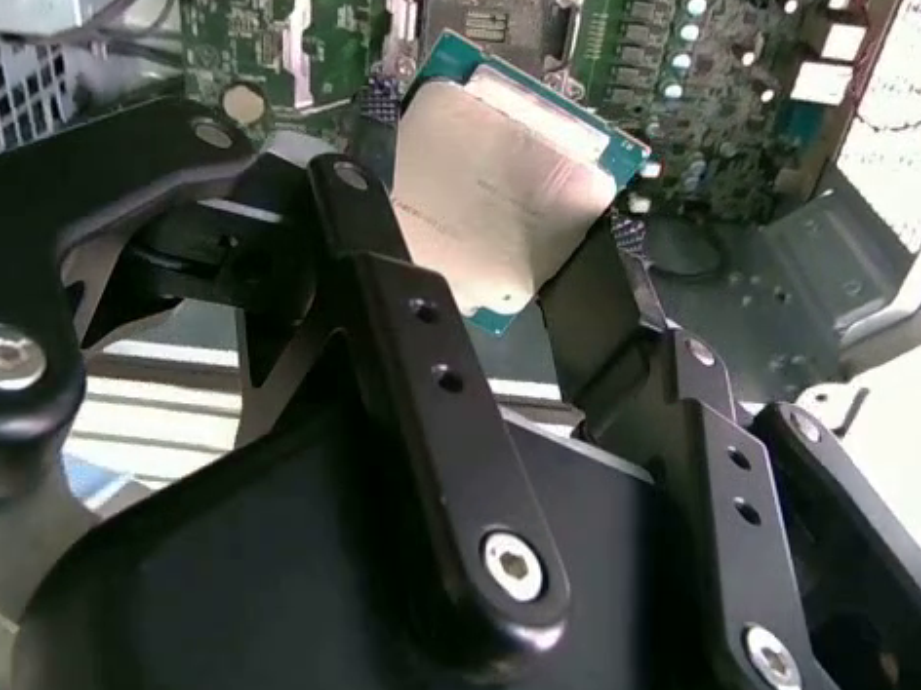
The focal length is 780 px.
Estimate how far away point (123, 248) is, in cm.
9.6
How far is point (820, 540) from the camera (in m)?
0.098
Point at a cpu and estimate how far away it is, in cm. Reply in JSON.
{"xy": [508, 190], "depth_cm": 14.4}
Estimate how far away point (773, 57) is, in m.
0.359
